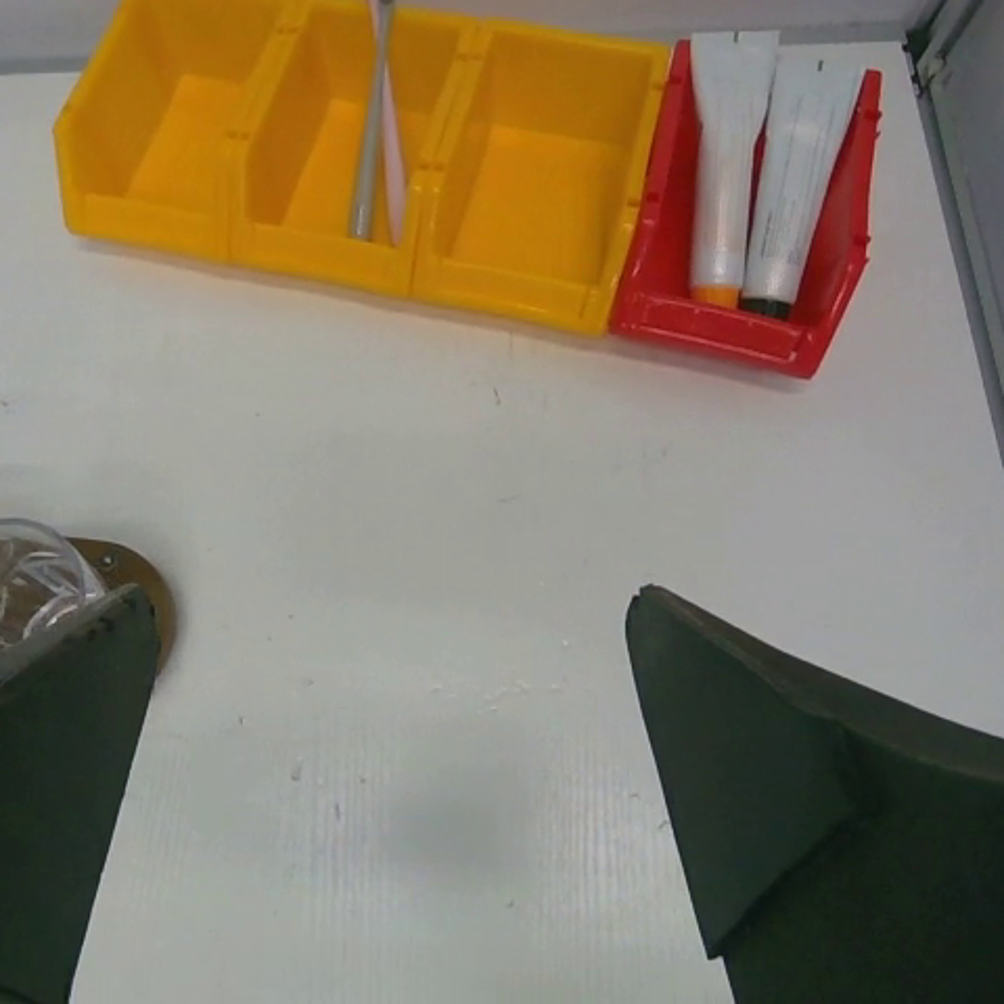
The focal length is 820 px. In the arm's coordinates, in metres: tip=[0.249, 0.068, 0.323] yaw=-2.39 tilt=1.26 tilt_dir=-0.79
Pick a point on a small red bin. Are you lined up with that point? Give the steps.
Small red bin: pixel (655, 308)
Where the gripper would land, going straight down: (443, 750)
Offset right in the image ≈ 0.127 m
Offset up in the image ≈ 0.240 m
Image right, in the arm's axes = (cos(yaw), sin(yaw)) = (cos(-2.39), sin(-2.39)) = (-0.731, -0.683)
Image up, in the arm's axes = (-sin(yaw), cos(yaw)) = (0.683, -0.731)
Move = offset right * image right + offset up * image up = 0.127 * (-0.731, -0.683) + 0.240 * (0.683, -0.731) = (0.071, -0.262) m
Target = tip + move = (0.249, 0.068) + (0.071, -0.262) = (0.320, -0.194) m
Distance to move = sqrt(0.071^2 + (-0.262)^2) = 0.271 m
Lined up (within 0.02 m)? 0.271 >= 0.02, so no
